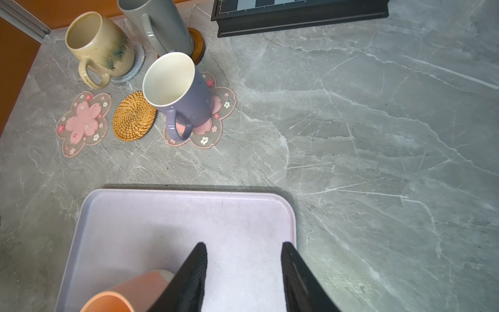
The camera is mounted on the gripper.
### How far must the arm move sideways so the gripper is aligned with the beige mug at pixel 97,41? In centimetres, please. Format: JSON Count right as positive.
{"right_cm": -27.3}

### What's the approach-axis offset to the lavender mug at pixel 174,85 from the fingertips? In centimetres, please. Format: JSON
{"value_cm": 26.1}

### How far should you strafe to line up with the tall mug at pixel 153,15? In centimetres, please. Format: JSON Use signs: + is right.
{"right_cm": -14.7}

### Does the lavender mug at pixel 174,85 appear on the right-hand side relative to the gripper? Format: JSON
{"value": false}

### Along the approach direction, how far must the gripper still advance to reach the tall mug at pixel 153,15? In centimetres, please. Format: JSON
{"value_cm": 27.5}

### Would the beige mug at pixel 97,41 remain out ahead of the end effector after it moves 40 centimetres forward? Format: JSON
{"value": false}

